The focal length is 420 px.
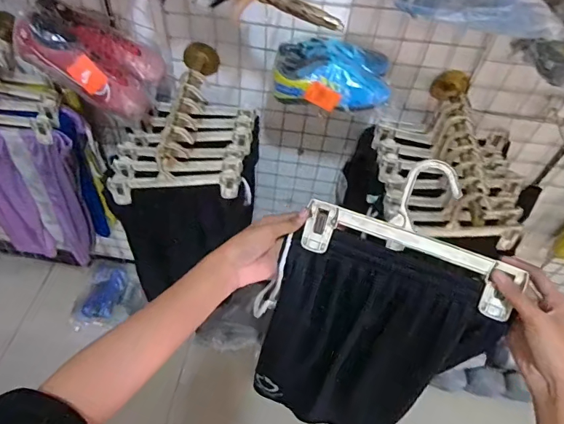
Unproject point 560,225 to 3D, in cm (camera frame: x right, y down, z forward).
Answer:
(69.2, 2.9, 110.1)

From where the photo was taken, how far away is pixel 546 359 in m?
0.431

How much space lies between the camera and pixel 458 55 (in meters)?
0.771

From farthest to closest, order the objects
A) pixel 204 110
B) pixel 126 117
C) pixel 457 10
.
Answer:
pixel 204 110 → pixel 126 117 → pixel 457 10

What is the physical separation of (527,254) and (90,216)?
118.2cm

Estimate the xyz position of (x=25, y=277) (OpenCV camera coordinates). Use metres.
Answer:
(-0.994, 0.249, 1.591)

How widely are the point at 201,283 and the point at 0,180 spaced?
769 mm

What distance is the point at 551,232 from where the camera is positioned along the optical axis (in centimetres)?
113.1

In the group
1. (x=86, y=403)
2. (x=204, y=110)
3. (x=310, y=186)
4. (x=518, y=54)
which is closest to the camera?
(x=86, y=403)

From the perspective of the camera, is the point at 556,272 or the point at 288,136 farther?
the point at 556,272

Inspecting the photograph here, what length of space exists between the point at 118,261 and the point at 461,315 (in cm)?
127.1

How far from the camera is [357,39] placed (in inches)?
30.55

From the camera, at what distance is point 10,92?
0.846 m

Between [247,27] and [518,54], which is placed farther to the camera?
[247,27]

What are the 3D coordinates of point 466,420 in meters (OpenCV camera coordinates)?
(0.554, 0.625, 1.360)

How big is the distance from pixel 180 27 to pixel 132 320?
0.609m

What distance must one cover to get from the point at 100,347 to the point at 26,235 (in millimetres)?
862

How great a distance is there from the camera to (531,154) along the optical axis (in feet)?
3.038

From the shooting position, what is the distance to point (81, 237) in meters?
1.118

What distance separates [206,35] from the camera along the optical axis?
2.602 ft

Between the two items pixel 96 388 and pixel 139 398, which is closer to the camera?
pixel 96 388

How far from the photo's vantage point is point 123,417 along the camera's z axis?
129.2cm

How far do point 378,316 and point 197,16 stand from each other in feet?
1.988
